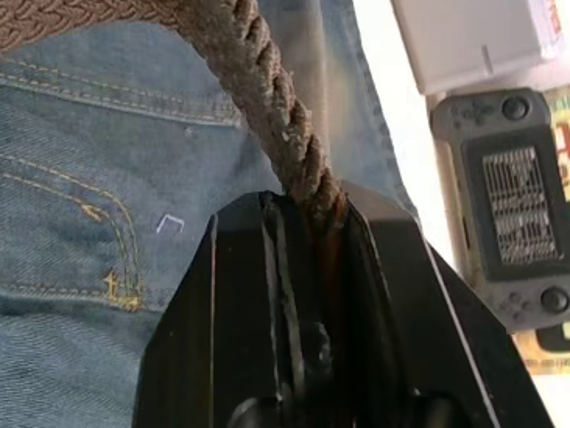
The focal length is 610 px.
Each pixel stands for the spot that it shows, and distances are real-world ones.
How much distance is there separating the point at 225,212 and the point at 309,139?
15 millimetres

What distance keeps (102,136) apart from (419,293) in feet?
0.652

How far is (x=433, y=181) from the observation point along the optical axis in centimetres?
59.3

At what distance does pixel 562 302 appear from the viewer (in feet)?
1.847

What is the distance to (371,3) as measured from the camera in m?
0.545

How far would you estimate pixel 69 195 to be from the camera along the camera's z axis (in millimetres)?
217

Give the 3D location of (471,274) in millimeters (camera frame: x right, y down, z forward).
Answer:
(177, 57, 597)

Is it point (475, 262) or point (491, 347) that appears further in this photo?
point (475, 262)

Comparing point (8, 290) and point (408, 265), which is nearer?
point (408, 265)

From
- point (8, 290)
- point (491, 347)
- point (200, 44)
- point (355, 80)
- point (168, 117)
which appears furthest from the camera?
point (355, 80)

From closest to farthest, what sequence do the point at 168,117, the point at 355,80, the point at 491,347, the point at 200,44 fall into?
the point at 491,347, the point at 200,44, the point at 168,117, the point at 355,80

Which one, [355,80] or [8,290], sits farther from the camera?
[355,80]

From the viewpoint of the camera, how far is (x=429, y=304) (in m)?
0.066

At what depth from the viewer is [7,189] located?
19.7cm

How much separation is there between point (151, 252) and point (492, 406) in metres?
0.203

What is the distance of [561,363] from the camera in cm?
59.1

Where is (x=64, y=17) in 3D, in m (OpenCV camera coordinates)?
(-0.036, -0.032, 0.098)

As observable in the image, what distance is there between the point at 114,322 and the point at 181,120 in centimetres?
10.2

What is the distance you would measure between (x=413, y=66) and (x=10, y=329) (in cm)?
48.5

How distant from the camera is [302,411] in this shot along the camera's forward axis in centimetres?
6.6

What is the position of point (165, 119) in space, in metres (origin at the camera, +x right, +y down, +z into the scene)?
(-0.054, -0.043, 0.275)

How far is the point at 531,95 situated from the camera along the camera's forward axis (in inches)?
22.75

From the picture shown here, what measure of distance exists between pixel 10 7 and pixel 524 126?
559 millimetres
